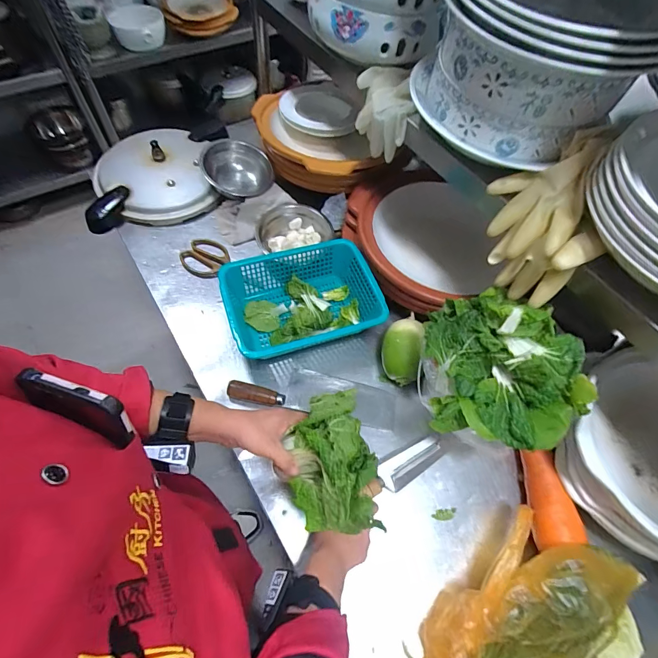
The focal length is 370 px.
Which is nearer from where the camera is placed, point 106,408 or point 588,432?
point 106,408

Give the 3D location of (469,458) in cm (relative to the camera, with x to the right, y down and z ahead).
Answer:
(25.0, 23.2, 66.0)

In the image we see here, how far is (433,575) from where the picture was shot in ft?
1.898

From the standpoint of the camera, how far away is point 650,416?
1.984ft

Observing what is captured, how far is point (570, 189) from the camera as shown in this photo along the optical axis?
0.496m

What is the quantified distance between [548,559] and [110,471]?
1.908ft

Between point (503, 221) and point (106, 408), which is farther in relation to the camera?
point (503, 221)

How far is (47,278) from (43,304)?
0.134 meters

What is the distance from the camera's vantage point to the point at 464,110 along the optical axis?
0.514 meters

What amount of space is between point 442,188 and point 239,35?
1381mm

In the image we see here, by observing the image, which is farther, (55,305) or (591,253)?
(55,305)

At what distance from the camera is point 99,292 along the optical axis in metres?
1.849

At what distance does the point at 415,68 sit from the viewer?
606mm

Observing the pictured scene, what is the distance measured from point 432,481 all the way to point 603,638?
0.265 m

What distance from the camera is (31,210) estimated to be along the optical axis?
1672 millimetres

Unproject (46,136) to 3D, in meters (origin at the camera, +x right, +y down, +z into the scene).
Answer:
(-1.254, -0.853, 1.586)

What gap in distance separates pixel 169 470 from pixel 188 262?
51.7 centimetres

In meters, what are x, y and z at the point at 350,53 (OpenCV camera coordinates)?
(0.037, -0.494, 0.651)

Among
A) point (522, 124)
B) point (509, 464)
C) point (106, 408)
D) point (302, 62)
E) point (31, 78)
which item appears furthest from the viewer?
point (302, 62)

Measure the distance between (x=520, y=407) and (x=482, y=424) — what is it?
0.177ft

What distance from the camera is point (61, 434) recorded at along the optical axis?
0.246 metres

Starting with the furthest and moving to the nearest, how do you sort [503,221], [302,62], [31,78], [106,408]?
[302,62] > [31,78] > [503,221] > [106,408]

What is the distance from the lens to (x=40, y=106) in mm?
1528
